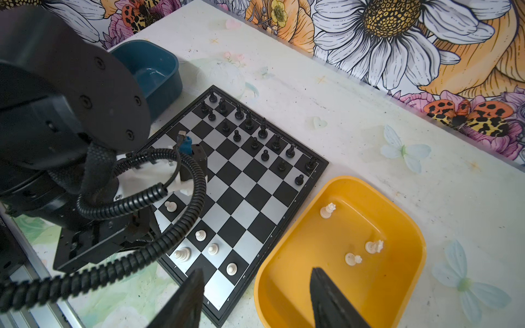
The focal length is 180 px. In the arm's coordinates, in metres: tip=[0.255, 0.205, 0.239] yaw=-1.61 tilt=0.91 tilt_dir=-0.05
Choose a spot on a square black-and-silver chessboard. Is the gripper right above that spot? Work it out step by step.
Square black-and-silver chessboard: at (256, 197)
Where the gripper would land: (254, 270)
Gap right in the image ≈ 0.003 m
Gap up in the image ≈ 0.109 m
Image right, in the arm's axes = (cos(yaw), sin(yaw)) = (cos(-1.61), sin(-1.61)) = (-0.039, -0.999)
Image up, in the arm's axes = (-sin(yaw), cos(yaw)) = (0.999, -0.039)
Move = gap right * image right + gap up * image up = 0.003 * (-0.039, -0.999) + 0.109 * (0.999, -0.039) = (0.109, -0.007) m
New position = tip + move = (0.255, 0.205) + (0.109, -0.007) = (0.364, 0.198) m
Distance to move = sqrt(0.109^2 + (-0.007)^2) = 0.109 m
Lined up (within 0.02 m)? 0.109 >= 0.02, so no
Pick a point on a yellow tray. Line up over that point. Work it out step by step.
Yellow tray: at (376, 284)
Where the gripper would land: (254, 270)
Gap right in the image ≈ 0.193 m
Gap up in the image ≈ -0.021 m
Image right, in the arm's axes = (cos(yaw), sin(yaw)) = (cos(-1.61), sin(-1.61)) = (-0.039, -0.999)
Image up, in the arm's axes = (-sin(yaw), cos(yaw)) = (0.999, -0.039)
Move = gap right * image right + gap up * image up = 0.193 * (-0.039, -0.999) + (-0.021) * (0.999, -0.039) = (-0.029, -0.192) m
New position = tip + move = (0.255, 0.205) + (-0.029, -0.192) = (0.226, 0.013) m
Distance to move = sqrt((-0.029)^2 + (-0.192)^2) = 0.194 m
Already lined up (within 0.02 m)? 0.194 >= 0.02, so no
